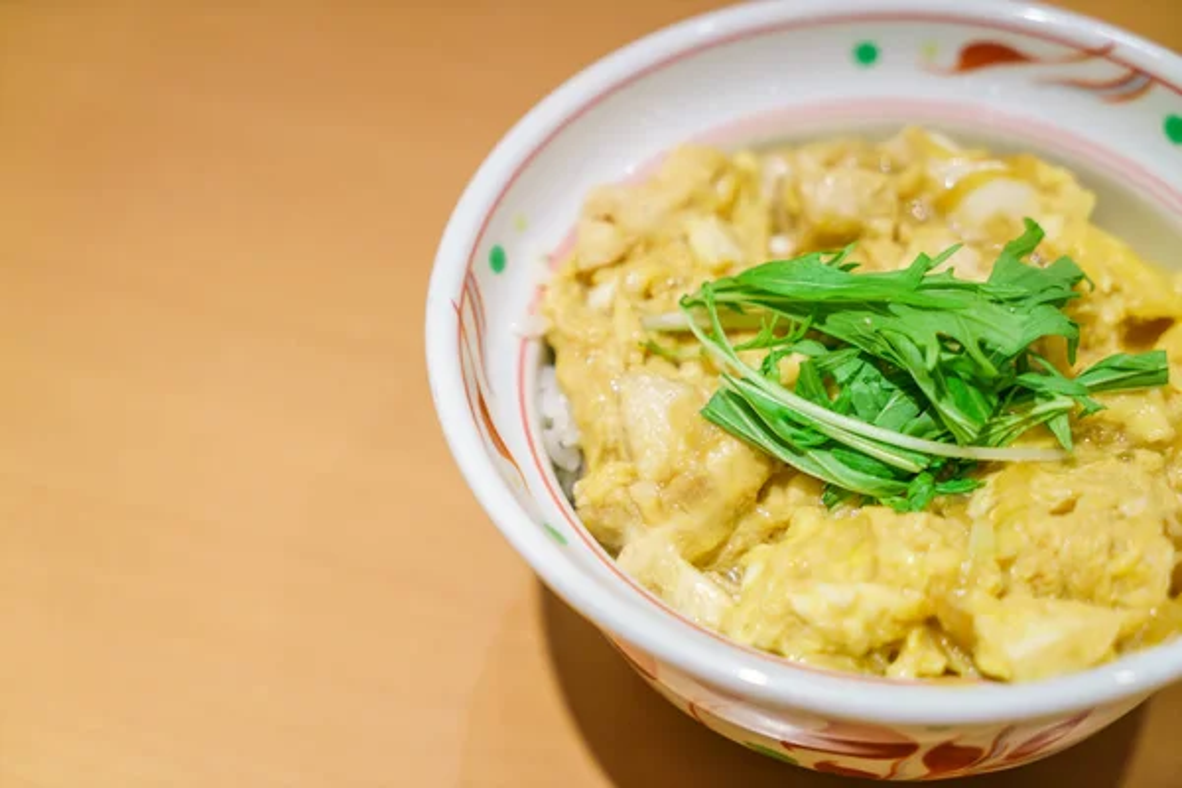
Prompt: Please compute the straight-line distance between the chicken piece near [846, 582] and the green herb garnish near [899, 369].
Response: I'd say 4.2 centimetres.

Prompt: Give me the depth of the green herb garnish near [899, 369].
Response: It's 26.2 centimetres away.

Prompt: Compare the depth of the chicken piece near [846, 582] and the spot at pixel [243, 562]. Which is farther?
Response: Looks like the spot at pixel [243, 562].

